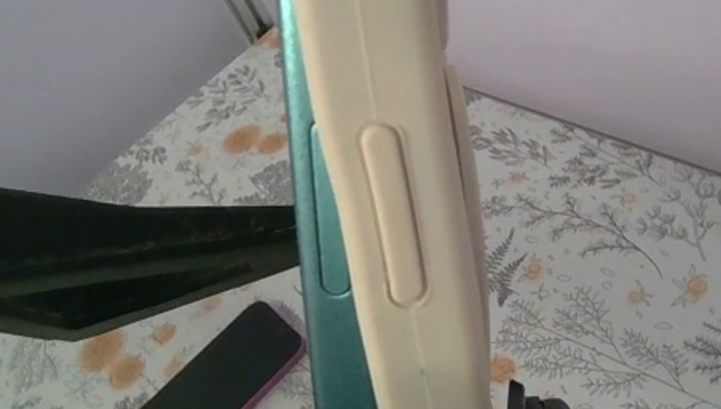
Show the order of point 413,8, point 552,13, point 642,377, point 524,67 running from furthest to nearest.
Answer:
point 524,67 > point 552,13 > point 642,377 > point 413,8

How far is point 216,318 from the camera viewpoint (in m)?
0.585

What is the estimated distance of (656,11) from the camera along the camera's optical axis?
16.60 inches

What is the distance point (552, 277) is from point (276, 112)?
1.203 feet

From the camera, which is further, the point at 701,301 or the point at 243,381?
the point at 243,381

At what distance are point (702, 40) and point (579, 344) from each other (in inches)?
8.51

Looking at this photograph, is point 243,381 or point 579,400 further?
point 243,381

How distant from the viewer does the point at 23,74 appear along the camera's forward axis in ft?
2.467

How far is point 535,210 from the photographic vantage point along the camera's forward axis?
0.532 m

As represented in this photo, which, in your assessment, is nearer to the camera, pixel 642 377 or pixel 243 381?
pixel 642 377

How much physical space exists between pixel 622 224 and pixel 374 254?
18.53 inches

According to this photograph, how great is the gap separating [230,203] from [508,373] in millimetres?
327

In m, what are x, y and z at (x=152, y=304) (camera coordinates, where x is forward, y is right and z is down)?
(0.152, -0.042, 0.021)

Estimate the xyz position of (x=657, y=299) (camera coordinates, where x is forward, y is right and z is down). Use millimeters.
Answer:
(444, 204, 65)

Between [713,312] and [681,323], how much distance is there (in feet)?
0.073

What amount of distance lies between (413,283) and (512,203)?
0.495 m

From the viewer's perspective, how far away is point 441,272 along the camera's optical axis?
0.210 feet

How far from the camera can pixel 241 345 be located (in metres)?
0.546

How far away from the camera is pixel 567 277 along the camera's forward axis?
0.483 metres

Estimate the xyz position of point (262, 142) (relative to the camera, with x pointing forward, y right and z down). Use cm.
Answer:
(71.4, -9.4, -6.2)

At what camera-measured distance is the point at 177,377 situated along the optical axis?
1.802 ft

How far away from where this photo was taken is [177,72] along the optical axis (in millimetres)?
860

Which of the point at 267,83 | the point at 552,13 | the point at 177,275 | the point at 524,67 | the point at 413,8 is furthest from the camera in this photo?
the point at 267,83
